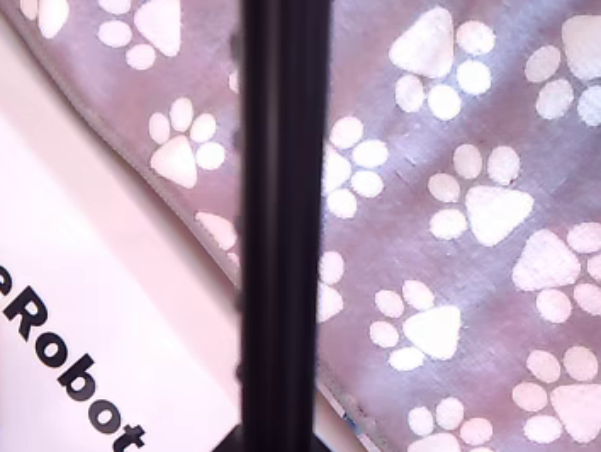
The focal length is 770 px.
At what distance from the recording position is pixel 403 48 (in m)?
0.243

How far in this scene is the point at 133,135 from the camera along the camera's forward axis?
0.285 m

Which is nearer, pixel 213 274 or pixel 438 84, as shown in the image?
pixel 438 84

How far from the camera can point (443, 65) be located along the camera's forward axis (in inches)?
9.44

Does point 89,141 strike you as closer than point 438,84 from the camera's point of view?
No

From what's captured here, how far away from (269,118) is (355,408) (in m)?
0.204

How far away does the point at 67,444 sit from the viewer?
12.27 inches

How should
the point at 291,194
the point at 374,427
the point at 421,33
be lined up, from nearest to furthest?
the point at 291,194, the point at 421,33, the point at 374,427

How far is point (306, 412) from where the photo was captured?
10.1 centimetres

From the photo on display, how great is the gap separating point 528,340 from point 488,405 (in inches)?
1.07

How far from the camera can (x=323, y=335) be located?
0.909 ft

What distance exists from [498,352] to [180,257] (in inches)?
4.62

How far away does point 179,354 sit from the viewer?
28.8 cm

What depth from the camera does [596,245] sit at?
0.238 metres

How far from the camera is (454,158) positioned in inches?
9.68

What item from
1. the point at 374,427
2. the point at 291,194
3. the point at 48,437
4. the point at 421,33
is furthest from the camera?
the point at 48,437

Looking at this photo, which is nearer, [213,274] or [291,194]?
[291,194]

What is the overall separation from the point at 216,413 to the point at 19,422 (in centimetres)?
9.3

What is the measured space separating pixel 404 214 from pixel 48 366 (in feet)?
0.518

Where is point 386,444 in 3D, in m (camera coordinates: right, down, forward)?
(0.031, 0.080, 0.277)

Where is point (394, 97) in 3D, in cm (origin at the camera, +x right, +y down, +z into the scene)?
(2.9, -4.0, 24.6)

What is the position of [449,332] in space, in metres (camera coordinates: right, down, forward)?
(0.050, 0.036, 0.259)

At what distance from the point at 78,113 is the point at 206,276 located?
0.077 meters
